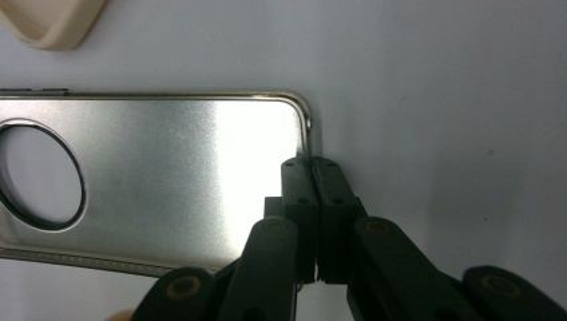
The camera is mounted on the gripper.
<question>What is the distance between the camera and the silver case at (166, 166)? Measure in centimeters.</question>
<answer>12.6 centimeters.</answer>
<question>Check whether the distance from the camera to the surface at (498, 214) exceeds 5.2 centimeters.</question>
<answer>Yes.</answer>
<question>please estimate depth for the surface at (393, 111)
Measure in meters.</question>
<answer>0.098 meters.</answer>
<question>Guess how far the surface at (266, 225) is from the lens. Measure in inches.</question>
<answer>2.7 inches.</answer>
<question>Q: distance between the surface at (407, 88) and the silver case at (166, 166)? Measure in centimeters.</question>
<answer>10.0 centimeters.</answer>
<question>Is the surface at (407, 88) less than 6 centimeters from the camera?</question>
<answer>No.</answer>
